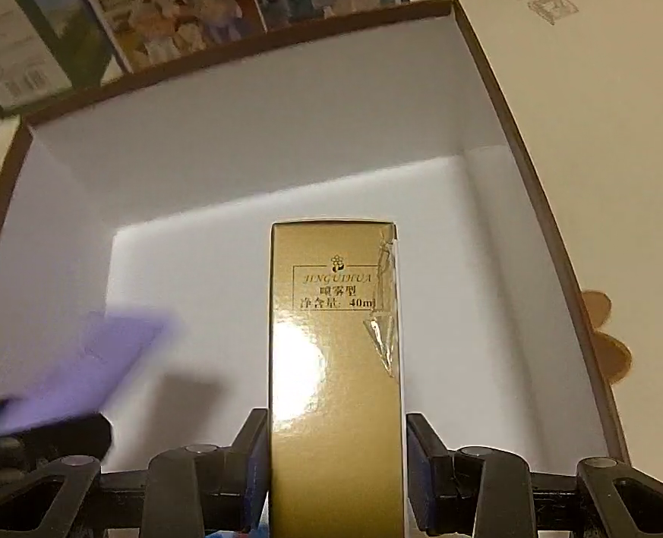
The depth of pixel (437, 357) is 0.286 m.
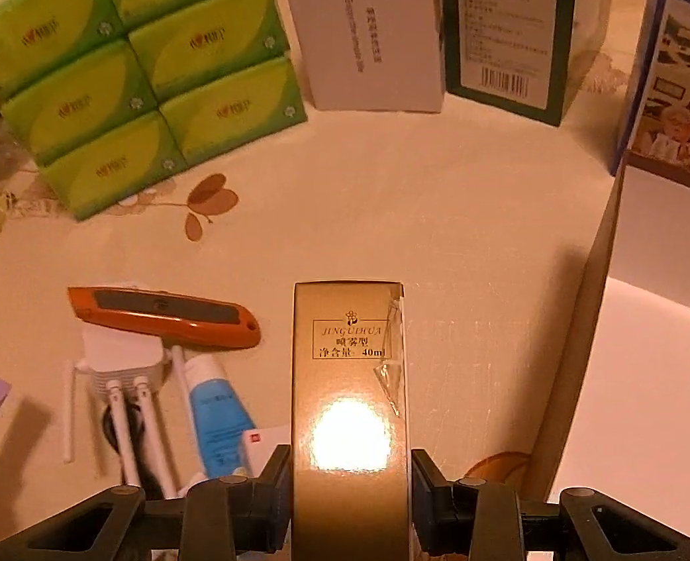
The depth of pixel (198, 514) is 0.078 m.
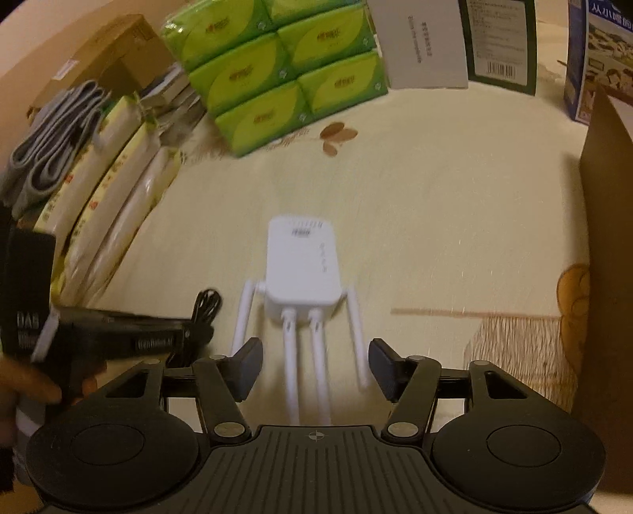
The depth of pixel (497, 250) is 0.224 m.
